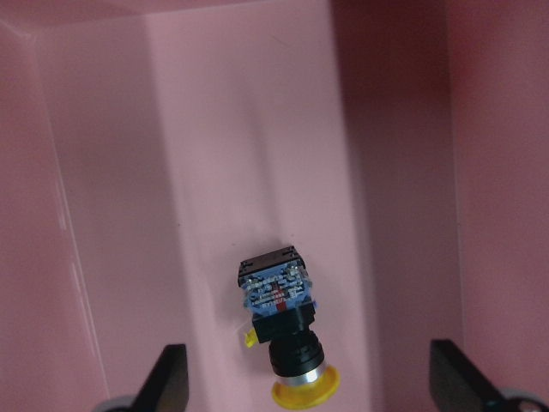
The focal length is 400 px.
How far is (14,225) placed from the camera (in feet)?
0.588

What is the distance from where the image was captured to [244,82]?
21.5 cm

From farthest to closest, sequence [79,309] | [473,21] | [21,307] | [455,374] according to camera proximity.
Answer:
[79,309] → [473,21] → [21,307] → [455,374]

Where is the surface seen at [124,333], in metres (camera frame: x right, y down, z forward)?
(-0.087, 0.073, 0.231)

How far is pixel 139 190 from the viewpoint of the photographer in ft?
0.720

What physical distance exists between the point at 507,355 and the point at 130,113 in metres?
0.237

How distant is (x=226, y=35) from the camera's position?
8.28 inches

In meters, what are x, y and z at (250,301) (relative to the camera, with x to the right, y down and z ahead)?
(-0.013, 0.048, 0.203)

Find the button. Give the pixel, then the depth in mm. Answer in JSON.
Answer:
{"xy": [283, 330], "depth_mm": 205}

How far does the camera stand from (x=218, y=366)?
0.781 ft

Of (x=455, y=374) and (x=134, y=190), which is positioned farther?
(x=134, y=190)

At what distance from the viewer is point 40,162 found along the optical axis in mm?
204

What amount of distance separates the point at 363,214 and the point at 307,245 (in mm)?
37

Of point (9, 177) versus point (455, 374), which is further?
point (9, 177)

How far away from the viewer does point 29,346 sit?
0.588 ft

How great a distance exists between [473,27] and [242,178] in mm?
143

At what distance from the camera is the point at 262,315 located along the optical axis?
8.02 inches

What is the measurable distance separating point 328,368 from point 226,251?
3.42 inches
